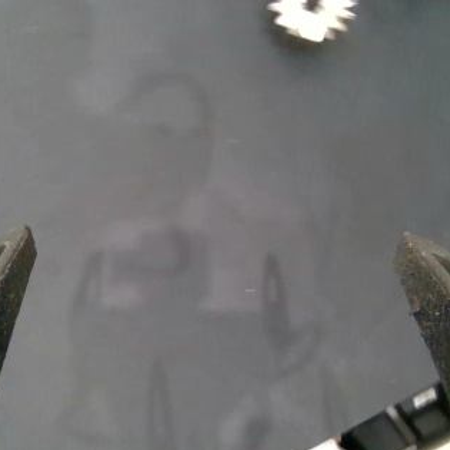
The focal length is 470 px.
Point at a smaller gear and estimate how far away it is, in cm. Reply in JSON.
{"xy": [314, 23], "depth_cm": 25.6}
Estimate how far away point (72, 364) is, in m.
0.29
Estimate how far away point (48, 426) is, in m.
0.29
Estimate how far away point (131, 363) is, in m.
0.29
